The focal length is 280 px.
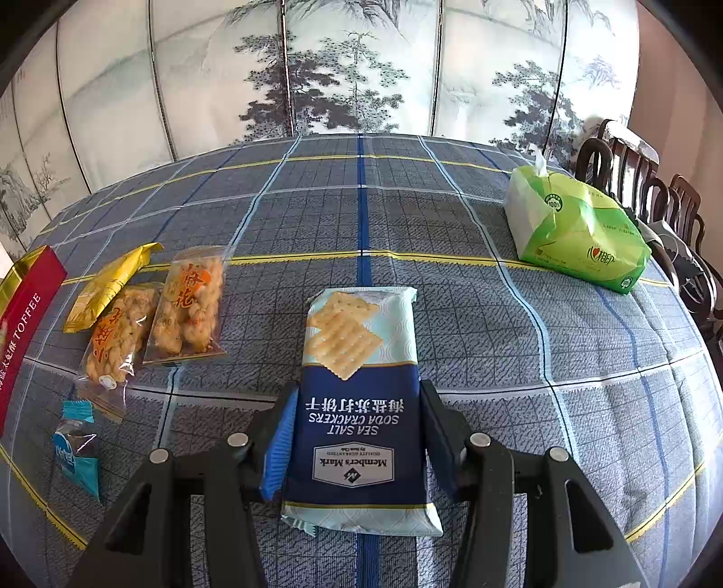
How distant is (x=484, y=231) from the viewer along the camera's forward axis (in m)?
0.213

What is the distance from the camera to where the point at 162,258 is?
196mm

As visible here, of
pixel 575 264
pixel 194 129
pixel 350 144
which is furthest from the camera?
pixel 194 129

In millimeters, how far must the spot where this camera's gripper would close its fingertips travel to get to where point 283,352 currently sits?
43

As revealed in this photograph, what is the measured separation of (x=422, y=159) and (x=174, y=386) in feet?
1.213

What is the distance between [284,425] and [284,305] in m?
0.087

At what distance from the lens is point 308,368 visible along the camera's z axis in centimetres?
11.6

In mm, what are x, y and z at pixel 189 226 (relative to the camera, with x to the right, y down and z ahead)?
(-163, -84, 226)

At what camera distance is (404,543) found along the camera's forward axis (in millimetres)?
80

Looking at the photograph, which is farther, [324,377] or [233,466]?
[324,377]

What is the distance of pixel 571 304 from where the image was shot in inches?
6.30

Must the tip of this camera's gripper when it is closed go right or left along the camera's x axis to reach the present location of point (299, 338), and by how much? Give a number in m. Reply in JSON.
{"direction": "left", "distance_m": 0.031}

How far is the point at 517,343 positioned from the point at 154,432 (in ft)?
0.671

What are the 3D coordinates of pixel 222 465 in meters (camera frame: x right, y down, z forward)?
(-0.037, 0.042, 0.062)

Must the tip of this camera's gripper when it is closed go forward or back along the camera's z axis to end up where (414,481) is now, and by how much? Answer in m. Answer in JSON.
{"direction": "back", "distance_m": 0.046}

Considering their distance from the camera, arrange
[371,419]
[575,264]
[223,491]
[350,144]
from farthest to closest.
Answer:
1. [350,144]
2. [575,264]
3. [371,419]
4. [223,491]

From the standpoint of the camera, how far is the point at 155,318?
0.131 m

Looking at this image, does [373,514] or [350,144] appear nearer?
[373,514]

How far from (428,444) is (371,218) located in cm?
18.1

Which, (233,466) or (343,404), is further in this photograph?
(343,404)

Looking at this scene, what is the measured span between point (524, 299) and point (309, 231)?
166mm

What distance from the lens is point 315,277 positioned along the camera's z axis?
17.6 cm

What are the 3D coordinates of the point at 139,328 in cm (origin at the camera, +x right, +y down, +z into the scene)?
(-13.3, 1.0, 13.3)

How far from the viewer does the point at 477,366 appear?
0.131 metres

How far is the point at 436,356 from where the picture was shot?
0.447 feet

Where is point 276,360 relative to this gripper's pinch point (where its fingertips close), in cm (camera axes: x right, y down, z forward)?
(-4.2, -1.2, 0.8)

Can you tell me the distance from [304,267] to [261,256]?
0.120ft
